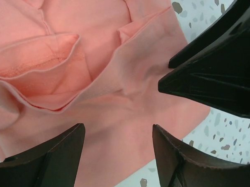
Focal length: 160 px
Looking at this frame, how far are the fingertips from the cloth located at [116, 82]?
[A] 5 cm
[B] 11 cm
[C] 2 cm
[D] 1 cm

[A] 5 cm

